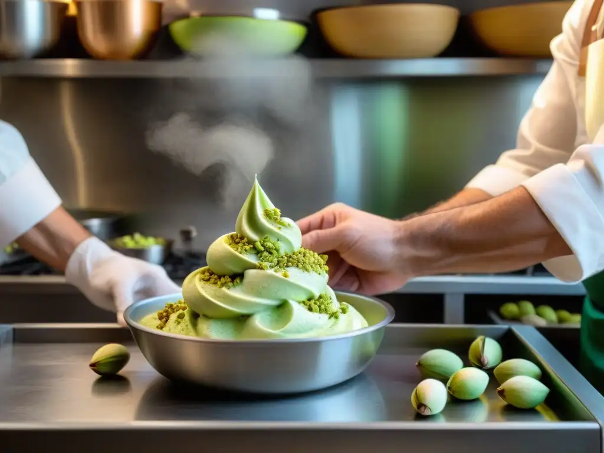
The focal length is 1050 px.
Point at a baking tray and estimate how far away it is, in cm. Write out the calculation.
Location: (515, 323)
Edge pixels: (488, 316), (579, 328)
Apparent span = √((579 - 488)² + (328 - 316)²) = 92 px
Actual span ≈ 14.9 cm
Depth = focal length · actual span / apparent span = 1050 · 14.9 / 92 = 170.1 cm
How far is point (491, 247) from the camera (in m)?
1.16
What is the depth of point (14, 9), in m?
1.76
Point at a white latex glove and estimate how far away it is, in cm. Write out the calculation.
Location: (115, 277)
Edge pixels: (68, 264), (179, 292)
Apparent span = √((179 - 68)² + (292 - 264)²) = 114 px
Actual span ≈ 14.7 cm
Depth = focal length · actual span / apparent span = 1050 · 14.7 / 114 = 135.4 cm
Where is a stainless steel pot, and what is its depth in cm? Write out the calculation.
Location: (261, 354)
Edge pixels: (144, 354), (376, 352)
Apparent span = √((376 - 144)² + (354 - 352)²) = 232 px
Actual span ≈ 22.1 cm
Depth = focal length · actual span / apparent span = 1050 · 22.1 / 232 = 100.0 cm
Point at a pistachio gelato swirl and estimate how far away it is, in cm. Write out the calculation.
Location: (259, 285)
Edge pixels: (142, 321), (327, 278)
Apparent span = √((327 - 142)² + (321 - 278)²) = 190 px
Actual span ≈ 18.7 cm
Depth = focal length · actual span / apparent span = 1050 · 18.7 / 190 = 103.3 cm
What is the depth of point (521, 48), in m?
1.80
